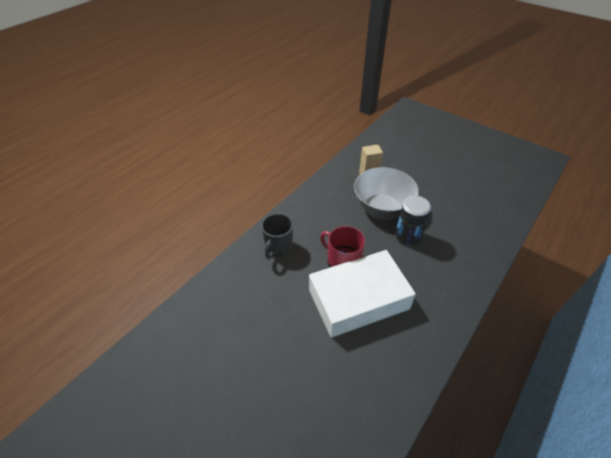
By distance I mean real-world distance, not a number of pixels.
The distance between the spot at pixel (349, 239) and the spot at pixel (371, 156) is 284 millimetres.
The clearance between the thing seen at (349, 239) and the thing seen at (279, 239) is 68 millimetres.
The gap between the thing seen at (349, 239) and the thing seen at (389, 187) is 99 millimetres.
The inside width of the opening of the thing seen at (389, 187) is 166 millimetres.
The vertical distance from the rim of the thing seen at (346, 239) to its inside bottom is 83 millimetres.
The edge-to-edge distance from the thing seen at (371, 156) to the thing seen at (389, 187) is 35 millimetres.
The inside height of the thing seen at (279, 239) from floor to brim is 79 millimetres.
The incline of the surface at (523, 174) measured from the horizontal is 0°.
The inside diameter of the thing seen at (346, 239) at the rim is 82 millimetres.
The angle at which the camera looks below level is 48°.
